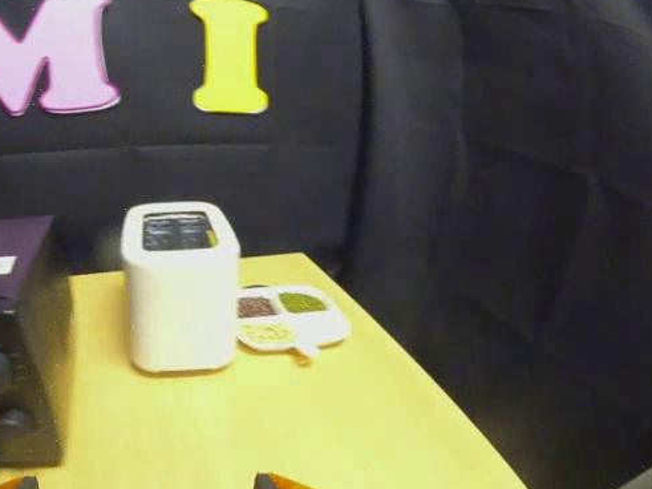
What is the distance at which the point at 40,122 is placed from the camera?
2.152 ft

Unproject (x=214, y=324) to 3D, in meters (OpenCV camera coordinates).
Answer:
(-0.116, 0.097, 0.439)

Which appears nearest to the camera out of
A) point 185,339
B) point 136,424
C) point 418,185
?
point 136,424

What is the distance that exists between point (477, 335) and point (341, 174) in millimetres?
527

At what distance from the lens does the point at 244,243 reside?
98.7 centimetres

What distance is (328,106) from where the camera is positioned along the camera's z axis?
0.987m

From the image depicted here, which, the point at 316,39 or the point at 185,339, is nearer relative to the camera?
the point at 185,339

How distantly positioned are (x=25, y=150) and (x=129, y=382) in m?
0.572

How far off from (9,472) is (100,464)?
0.087 metres

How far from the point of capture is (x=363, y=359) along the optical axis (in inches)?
19.97

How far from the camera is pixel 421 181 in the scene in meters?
1.009

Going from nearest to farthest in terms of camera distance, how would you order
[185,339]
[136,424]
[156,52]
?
[136,424] < [185,339] < [156,52]

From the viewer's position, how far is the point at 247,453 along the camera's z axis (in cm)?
34.4

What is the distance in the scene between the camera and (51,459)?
0.271 metres

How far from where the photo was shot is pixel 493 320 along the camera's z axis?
2.890 ft

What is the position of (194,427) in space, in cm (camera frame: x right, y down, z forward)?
(-11.4, 19.7, 36.2)

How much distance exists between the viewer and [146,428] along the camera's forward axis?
1.139 ft

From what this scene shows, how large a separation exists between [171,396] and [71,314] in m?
0.171

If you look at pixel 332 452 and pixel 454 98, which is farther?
pixel 454 98

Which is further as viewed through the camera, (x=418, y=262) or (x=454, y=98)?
(x=418, y=262)

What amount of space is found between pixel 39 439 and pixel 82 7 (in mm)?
828

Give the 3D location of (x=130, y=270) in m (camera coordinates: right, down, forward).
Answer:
(-0.188, 0.027, 0.391)

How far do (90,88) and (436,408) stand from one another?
0.806 metres
